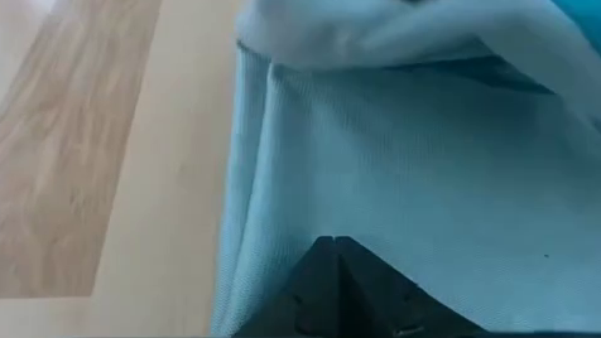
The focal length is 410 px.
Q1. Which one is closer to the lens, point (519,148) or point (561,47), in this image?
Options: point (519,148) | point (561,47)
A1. point (561,47)

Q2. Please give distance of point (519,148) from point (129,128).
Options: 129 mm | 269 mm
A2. 129 mm

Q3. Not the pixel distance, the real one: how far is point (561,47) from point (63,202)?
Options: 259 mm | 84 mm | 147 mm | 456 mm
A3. 147 mm

